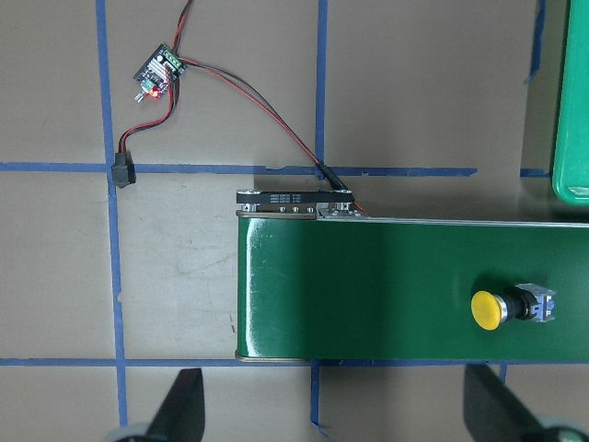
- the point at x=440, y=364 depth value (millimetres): 537
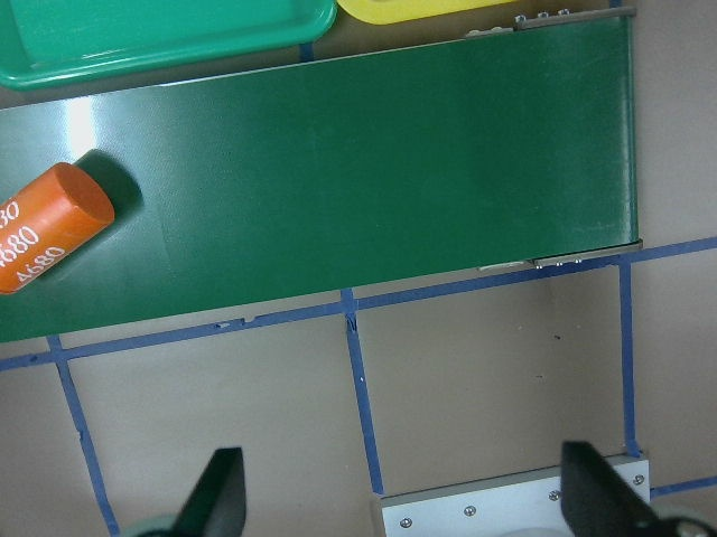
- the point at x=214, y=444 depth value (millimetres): 457
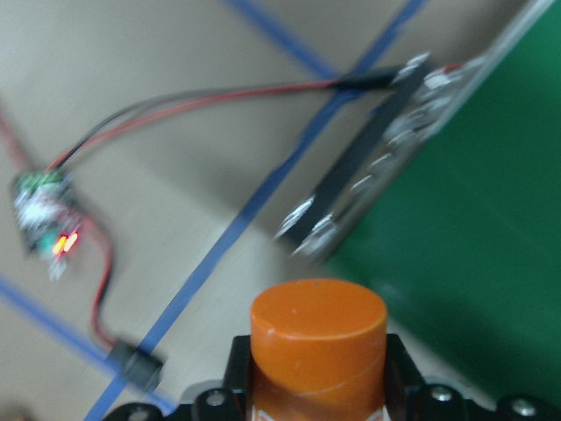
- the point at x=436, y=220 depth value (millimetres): 203
